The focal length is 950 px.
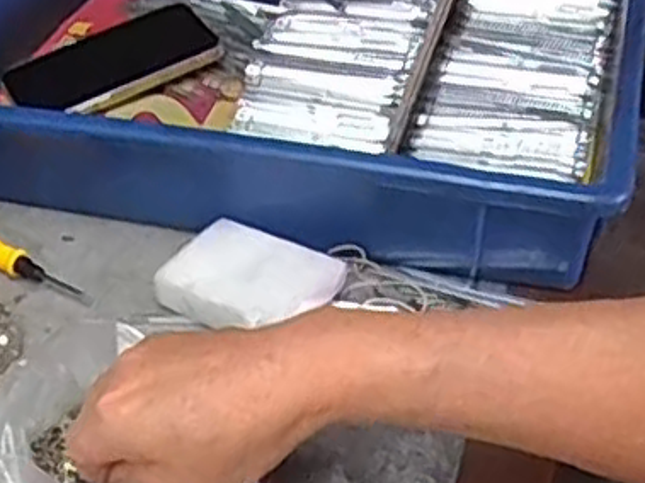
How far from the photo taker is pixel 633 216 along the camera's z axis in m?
1.490

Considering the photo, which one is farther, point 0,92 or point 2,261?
point 0,92

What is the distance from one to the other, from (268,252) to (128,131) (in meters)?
0.096

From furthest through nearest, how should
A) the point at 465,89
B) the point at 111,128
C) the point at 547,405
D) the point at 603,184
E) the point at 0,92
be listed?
the point at 0,92
the point at 465,89
the point at 111,128
the point at 603,184
the point at 547,405

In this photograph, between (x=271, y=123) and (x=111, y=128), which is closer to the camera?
(x=111, y=128)

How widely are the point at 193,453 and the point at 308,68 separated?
298 mm

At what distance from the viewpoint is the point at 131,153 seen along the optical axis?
0.505 metres

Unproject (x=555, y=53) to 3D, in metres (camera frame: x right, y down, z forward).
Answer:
(0.140, -0.113, 0.589)

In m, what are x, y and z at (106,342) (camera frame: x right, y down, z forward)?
(-0.102, 0.048, 0.439)

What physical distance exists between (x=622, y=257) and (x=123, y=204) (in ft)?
3.496

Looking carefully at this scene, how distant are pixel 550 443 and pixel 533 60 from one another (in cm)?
29.8

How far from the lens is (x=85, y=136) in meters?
0.503

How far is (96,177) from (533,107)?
0.806 ft

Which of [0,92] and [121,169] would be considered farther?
[0,92]

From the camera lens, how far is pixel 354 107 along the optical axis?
0.558m

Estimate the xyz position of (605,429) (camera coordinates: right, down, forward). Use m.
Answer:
(0.096, 0.064, 0.325)

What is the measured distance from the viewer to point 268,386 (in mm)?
340

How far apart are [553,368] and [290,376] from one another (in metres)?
0.092

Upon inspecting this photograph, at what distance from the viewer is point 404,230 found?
500 mm

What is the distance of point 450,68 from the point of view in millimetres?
570

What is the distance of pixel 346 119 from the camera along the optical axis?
55.5cm

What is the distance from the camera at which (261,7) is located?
2.310 feet

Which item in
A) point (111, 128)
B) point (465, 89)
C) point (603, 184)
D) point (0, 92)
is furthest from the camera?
point (0, 92)
